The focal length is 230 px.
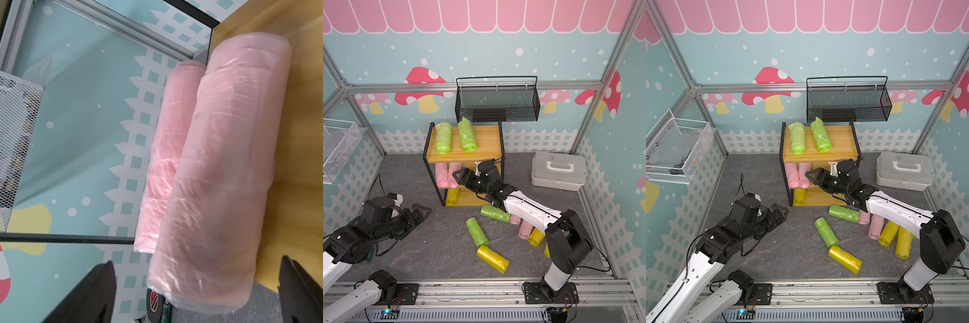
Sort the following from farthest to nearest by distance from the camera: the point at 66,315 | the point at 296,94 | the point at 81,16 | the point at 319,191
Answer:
the point at 81,16 > the point at 296,94 > the point at 319,191 > the point at 66,315

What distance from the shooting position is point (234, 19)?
0.659 ft

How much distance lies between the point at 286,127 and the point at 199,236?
7.9cm

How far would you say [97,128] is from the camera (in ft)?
2.08

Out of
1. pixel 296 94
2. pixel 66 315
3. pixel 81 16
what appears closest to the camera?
pixel 66 315

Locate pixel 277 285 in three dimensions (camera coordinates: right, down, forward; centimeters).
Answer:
(6.3, 6.2, 12.2)

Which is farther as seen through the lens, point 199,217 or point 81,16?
point 81,16

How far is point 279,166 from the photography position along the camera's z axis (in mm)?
133

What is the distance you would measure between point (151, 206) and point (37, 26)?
0.59 metres

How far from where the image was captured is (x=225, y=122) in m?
0.13

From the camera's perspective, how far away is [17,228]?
1.873ft

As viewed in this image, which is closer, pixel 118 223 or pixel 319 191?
pixel 319 191

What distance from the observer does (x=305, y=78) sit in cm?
12.6

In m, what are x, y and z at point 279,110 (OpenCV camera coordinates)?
(0.073, -0.029, 0.133)

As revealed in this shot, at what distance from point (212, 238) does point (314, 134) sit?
0.07m

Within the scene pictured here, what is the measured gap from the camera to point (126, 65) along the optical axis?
0.66 m

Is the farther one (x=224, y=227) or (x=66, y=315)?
(x=224, y=227)

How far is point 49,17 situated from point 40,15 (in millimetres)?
18

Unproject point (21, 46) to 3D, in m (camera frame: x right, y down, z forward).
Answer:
(-0.304, -0.239, 0.556)

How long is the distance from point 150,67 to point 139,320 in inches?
25.76

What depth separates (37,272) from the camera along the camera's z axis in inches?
23.09

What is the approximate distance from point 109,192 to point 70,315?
1.938 feet

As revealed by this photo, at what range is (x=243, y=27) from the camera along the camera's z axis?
186 millimetres
